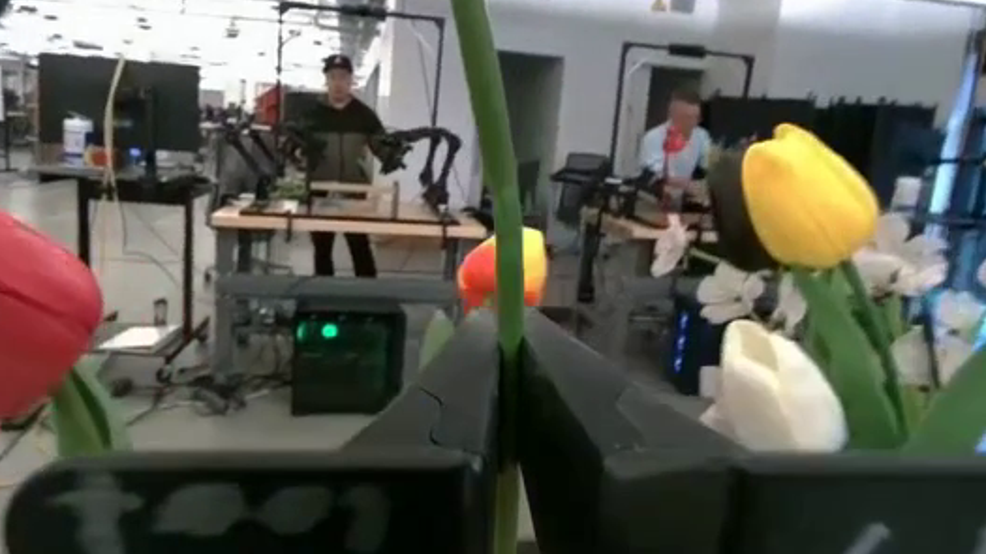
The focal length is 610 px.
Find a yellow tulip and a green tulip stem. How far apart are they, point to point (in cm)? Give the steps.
Yellow tulip: pixel (810, 198), depth: about 18.4 cm
Green tulip stem: pixel (876, 325), depth: about 20.1 cm
Offset across the image: about 5.3 cm
Depth offset = 20.1 - 18.4 = 1.7 cm
Distance = sqrt(offset across the image^2 + depth offset^2) = sqrt(5.3^2 + 1.7^2) = 5.6 cm
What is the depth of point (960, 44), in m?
4.221
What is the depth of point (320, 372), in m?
2.702
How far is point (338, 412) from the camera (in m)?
2.725
